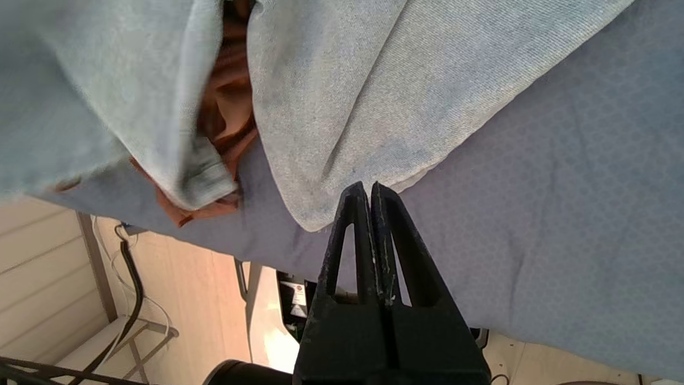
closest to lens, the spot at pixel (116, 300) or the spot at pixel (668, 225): The spot at pixel (668, 225)
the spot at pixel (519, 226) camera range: 26.3 centimetres
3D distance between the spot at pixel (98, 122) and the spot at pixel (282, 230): 18.6 centimetres
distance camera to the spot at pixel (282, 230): 35.0 centimetres
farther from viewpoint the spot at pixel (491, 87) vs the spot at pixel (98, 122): The spot at pixel (98, 122)
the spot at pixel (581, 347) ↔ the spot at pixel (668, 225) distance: 12.3 centimetres
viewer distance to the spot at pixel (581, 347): 29.3 centimetres
